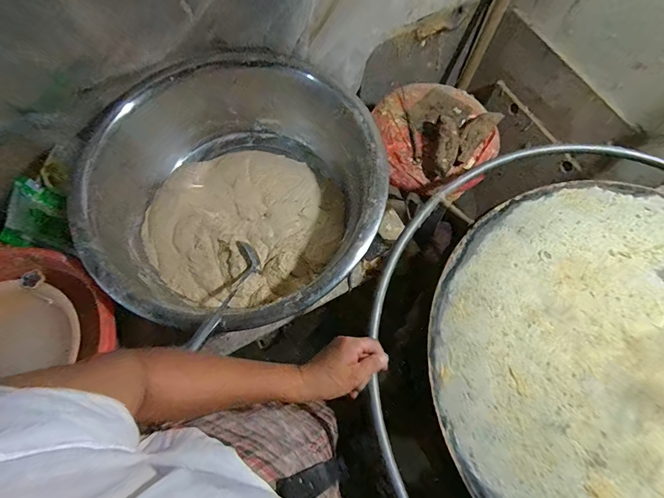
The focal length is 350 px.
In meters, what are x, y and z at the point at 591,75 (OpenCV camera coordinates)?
(0.672, -0.450, 0.893)

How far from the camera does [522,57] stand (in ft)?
3.32

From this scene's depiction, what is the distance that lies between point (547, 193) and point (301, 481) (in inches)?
23.84

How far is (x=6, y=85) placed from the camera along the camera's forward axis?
1.960 ft

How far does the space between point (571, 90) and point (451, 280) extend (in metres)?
0.78

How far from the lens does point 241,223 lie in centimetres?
77.9

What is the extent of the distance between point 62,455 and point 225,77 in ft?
2.67

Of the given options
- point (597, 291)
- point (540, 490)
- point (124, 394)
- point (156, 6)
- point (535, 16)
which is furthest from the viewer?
point (535, 16)

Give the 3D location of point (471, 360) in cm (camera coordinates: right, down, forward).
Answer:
(21.2, 17.0, 52.6)

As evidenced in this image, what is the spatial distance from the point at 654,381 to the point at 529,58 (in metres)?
0.90

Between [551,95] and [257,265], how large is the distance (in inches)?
38.12

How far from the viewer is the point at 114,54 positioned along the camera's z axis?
0.68 metres

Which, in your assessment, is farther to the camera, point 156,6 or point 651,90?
point 651,90

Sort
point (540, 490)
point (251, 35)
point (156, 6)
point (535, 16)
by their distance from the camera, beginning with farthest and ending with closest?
point (535, 16) > point (251, 35) > point (156, 6) > point (540, 490)

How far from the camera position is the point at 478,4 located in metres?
0.99

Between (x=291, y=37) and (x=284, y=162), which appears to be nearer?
(x=291, y=37)

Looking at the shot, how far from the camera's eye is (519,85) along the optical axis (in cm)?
106.0

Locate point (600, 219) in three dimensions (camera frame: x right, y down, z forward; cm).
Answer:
(47.3, -5.3, 60.7)

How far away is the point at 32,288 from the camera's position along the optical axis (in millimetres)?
674

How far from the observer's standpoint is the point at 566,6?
0.87 meters

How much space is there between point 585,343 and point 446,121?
20.53 inches

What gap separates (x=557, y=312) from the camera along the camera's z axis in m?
0.55

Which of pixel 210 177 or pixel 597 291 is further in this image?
pixel 210 177
